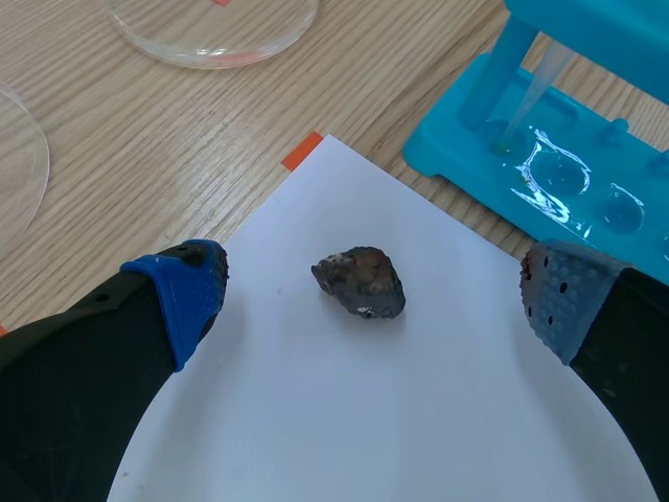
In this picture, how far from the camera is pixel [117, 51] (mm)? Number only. 160
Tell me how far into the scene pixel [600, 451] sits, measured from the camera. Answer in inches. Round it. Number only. 5
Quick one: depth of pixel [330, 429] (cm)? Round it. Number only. 12
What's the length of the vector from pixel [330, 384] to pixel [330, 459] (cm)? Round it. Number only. 2
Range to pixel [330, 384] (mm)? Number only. 120
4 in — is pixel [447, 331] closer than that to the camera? No.
